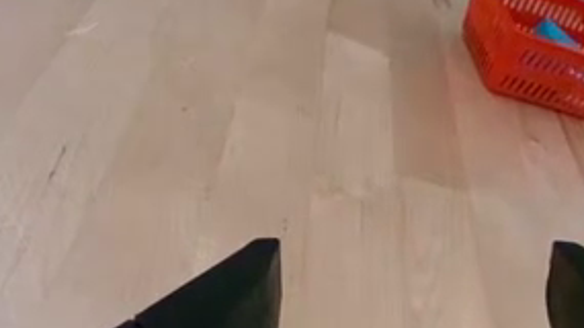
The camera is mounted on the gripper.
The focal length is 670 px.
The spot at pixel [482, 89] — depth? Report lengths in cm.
48.4 centimetres
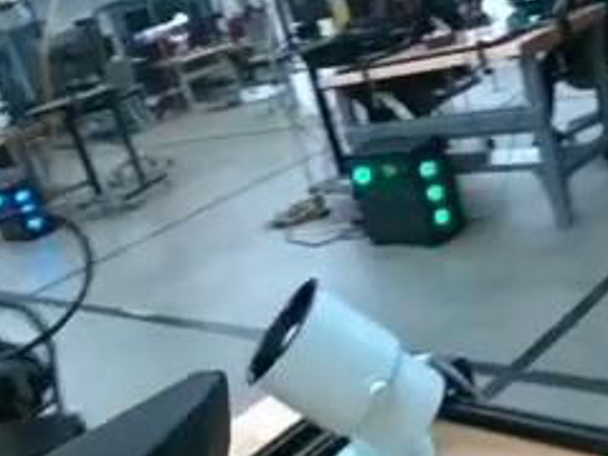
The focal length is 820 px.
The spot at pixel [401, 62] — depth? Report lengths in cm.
361.4 centimetres
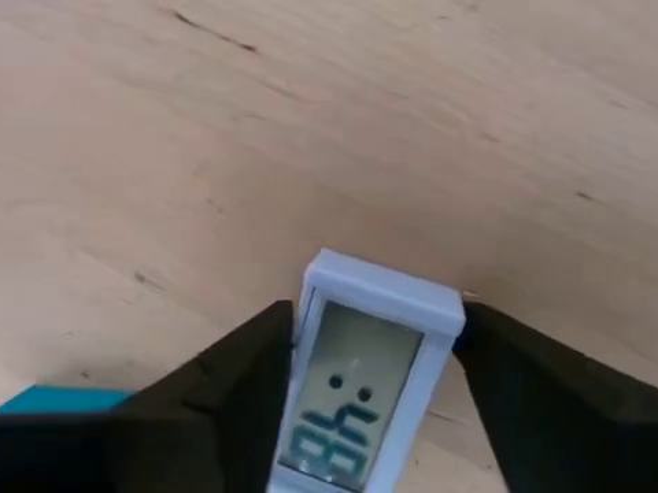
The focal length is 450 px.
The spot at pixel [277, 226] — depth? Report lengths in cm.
9.3 centimetres
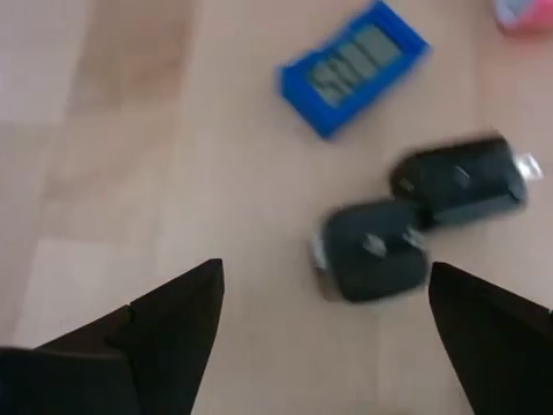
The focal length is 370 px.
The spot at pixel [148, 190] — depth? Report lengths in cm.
15.9 centimetres
